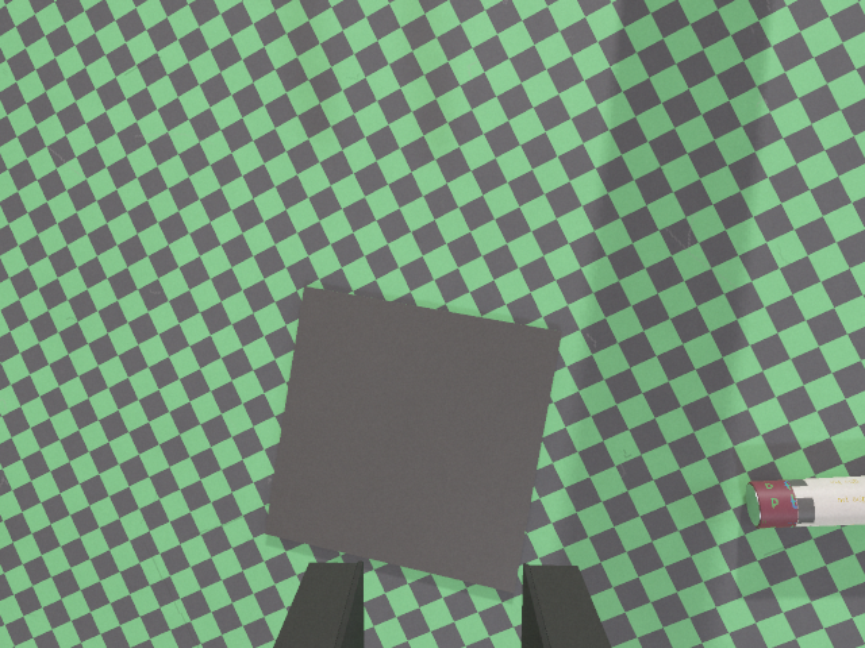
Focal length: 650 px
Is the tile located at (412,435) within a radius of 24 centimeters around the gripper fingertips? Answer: Yes
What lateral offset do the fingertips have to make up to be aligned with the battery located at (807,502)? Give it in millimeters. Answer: Right 110 millimeters
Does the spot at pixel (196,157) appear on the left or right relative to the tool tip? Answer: Left
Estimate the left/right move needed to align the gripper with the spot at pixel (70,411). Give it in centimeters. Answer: Left 14.3 centimeters
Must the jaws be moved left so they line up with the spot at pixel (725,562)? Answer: No
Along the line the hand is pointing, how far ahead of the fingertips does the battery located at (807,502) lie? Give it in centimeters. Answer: Approx. 8.3 centimeters
